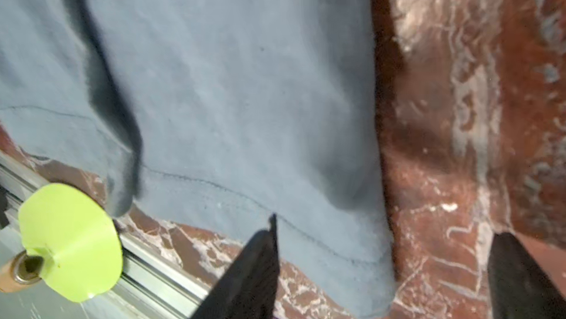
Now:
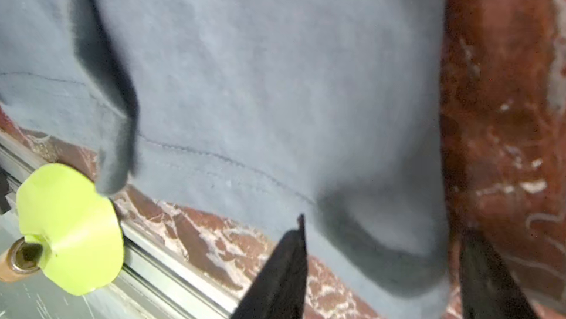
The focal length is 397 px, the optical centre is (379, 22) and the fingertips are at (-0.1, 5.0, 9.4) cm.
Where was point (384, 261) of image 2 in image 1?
[344, 265]
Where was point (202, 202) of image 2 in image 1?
[197, 220]
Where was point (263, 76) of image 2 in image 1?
[246, 124]
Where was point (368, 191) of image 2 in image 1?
[329, 212]
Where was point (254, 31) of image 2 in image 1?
[238, 90]
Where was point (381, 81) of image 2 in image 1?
[331, 137]
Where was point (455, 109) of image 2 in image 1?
[391, 150]
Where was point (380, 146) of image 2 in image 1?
[334, 181]
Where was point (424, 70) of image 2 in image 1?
[361, 131]
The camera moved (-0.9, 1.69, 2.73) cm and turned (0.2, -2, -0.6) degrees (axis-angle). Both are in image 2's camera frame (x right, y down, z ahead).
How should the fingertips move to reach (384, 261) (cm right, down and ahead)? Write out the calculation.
Same point in image 1: (344, 265)
Lens distortion: small
Corrected for the turn = (344, 265) rotated by (-0.2, 2, 0.6) degrees = (355, 266)
Shift in x = 355 − 384 = -29 px
Pixels from centre = 355 − 379 = -24 px
Depth = (focal length × move right − pixels from centre × move ahead) ÷ shift = (397 × (-0.9) − (-24) × 2.73) ÷ (-29) = (-357.3 − (-65.52)) ÷ (-29) = -291.78 ÷ (-29) = 10.1 cm
Right of the camera ≈ 0.1 cm
Down from the camera ≈ 5.7 cm
Offset = (right, down, depth) − fingertips = (0.1, 5.7, 10.1) − (-0.1, 5.0, 9.4) = (0.2, 0.7, 0.7) cm
If I closed now, would that point be between the fingertips? yes
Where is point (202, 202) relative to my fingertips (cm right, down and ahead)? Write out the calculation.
Same point in image 1: (197, 220)
Lens distortion: small, but non-square pixels can throw off triangulation
Depth ≈ 12.7 cm
Right of the camera ≈ -5.6 cm
Down from the camera ≈ 5.4 cm
Offset = (right, down, depth) − fingertips = (-5.6, 5.4, 12.7) − (-0.1, 5.0, 9.4) = (-5.5, 0.4, 3.3) cm
If I closed now, would that point be between the fingertips? no
